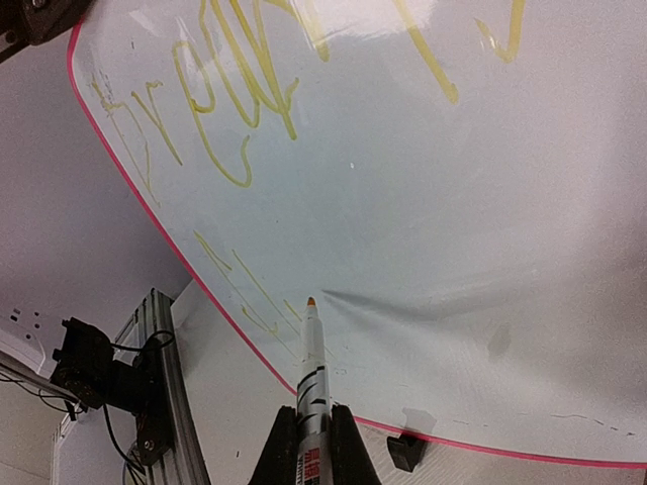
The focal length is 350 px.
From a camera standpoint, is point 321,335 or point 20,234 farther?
point 20,234

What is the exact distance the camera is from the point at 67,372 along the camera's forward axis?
313 millimetres

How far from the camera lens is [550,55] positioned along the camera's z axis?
5.2 centimetres

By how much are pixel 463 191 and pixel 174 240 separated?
176mm

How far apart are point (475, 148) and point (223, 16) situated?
0.08 metres

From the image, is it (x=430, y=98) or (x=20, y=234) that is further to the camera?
(x=20, y=234)

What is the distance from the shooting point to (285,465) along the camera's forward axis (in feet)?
0.22

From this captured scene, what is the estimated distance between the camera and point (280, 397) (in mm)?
306

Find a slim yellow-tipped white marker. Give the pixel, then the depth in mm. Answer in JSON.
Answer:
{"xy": [309, 349], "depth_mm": 114}

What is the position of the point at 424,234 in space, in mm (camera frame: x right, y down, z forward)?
(32, -2, 100)

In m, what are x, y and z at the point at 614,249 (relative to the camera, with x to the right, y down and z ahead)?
(0.076, 0.002, 0.066)

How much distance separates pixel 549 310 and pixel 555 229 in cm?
3.0

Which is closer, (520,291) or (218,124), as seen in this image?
(520,291)

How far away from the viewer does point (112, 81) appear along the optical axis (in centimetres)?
13.8

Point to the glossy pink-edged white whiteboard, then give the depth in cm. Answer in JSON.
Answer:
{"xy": [425, 192], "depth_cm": 9.1}

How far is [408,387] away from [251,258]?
0.10 meters

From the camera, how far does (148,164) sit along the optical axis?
16.6 centimetres

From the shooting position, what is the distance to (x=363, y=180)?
10.0cm

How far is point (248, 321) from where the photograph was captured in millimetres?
219
